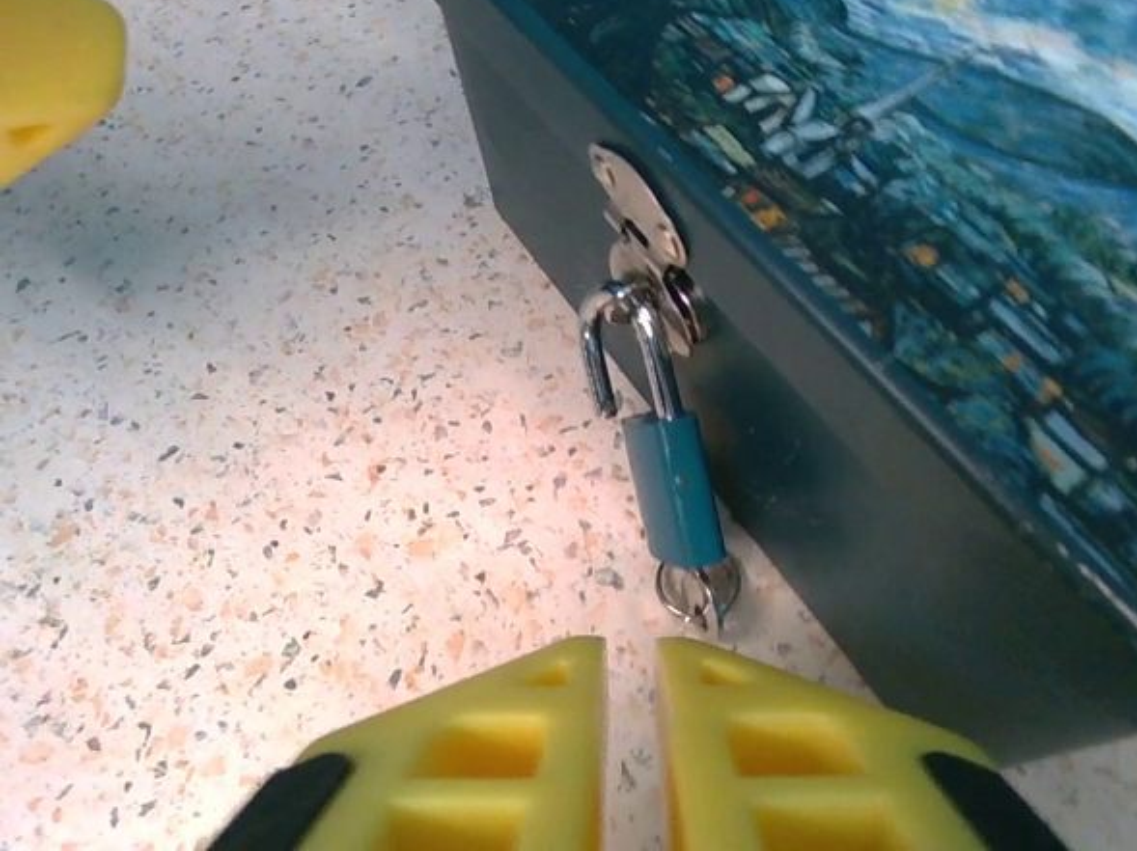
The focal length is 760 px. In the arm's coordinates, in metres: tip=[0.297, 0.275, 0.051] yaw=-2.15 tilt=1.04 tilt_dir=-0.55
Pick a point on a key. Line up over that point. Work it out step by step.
Key: at (695, 595)
Going straight down, the gripper lands at: (641, 733)
Offset right in the picture ~ 0.010 m
Offset up in the picture ~ 0.021 m
Picture right, in the arm's axes = (cos(yaw), sin(yaw)) = (cos(-2.15), sin(-2.15)) = (-0.547, -0.837)
Picture up, in the arm's axes = (-sin(yaw), cos(yaw)) = (0.837, -0.547)
Move = offset right * picture right + offset up * picture up = 0.010 * (-0.547, -0.837) + 0.021 * (0.837, -0.547) = (0.012, -0.020) m
Target = tip + move = (0.297, 0.275) + (0.012, -0.020) = (0.309, 0.255) m
Distance to move = sqrt(0.012**2 + (-0.020)**2) = 0.023 m
Lined up to begin with (within 0.02 m)? 0.023 >= 0.02, so no
